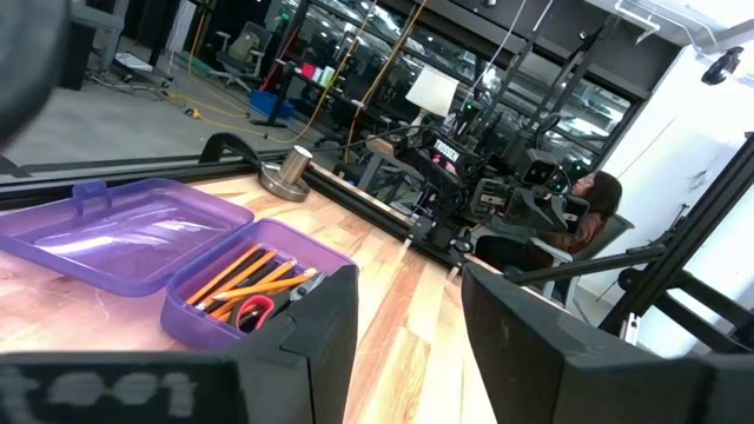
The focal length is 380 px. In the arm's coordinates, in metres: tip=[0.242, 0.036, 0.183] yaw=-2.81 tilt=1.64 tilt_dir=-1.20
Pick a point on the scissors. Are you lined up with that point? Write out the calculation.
Scissors: at (260, 306)
Spot straight below the gripper: below the image
Error right in the image ≈ -0.045 m
Error up in the image ≈ 0.206 m
Image right, in the arm's axes = (cos(yaw), sin(yaw)) = (cos(-2.81), sin(-2.81)) = (-0.946, -0.326)
Image up, in the arm's axes = (-sin(yaw), cos(yaw)) = (0.326, -0.946)
Move = error right * image right + error up * image up = -0.045 * (-0.946, -0.326) + 0.206 * (0.326, -0.946) = (0.110, -0.180) m
Target = tip + move = (0.242, 0.036) + (0.110, -0.180) = (0.352, -0.144) m
Distance to move = sqrt(0.110^2 + (-0.180)^2) = 0.211 m
Lined up (within 0.02 m)? 0.211 >= 0.02, so no
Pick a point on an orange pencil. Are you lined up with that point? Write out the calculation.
Orange pencil: at (205, 289)
Spot straight below the gripper: below the image
Error right in the image ≈ -0.097 m
Error up in the image ≈ 0.214 m
Image right, in the arm's axes = (cos(yaw), sin(yaw)) = (cos(-2.81), sin(-2.81)) = (-0.946, -0.326)
Image up, in the arm's axes = (-sin(yaw), cos(yaw)) = (0.326, -0.946)
Move = error right * image right + error up * image up = -0.097 * (-0.946, -0.326) + 0.214 * (0.326, -0.946) = (0.162, -0.171) m
Target = tip + move = (0.242, 0.036) + (0.162, -0.171) = (0.404, -0.135) m
Distance to move = sqrt(0.162^2 + (-0.171)^2) = 0.236 m
Lined up (within 0.02 m)? 0.236 >= 0.02, so no
